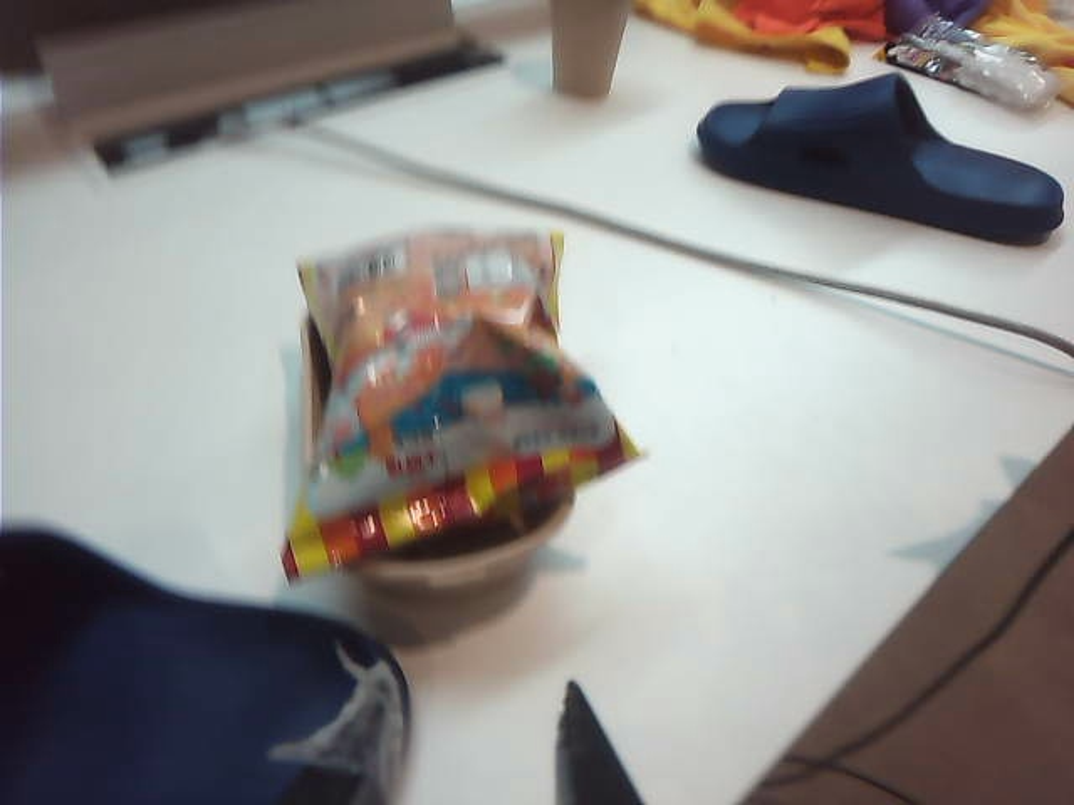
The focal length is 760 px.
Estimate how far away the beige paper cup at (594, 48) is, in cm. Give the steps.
Physical span: about 5.5 cm
Opposite edges: (554, 48), (618, 48)
Span in the image = 618 - 554 = 64 px
Distance from the camera = focal length * physical span / span in the image = 760 * 5.5 / 64 = 65.3 cm
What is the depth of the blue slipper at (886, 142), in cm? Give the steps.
Physical span: about 9.8 cm
Opposite edges: (871, 209), (902, 77)
Span in the image = sqrt((902 - 871)^2 + (209 - 77)^2) = 136 px
Distance from the camera = focal length * physical span / span in the image = 760 * 9.8 / 136 = 54.8 cm
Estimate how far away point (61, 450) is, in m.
0.38
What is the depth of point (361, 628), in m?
0.33
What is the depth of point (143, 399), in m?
0.41
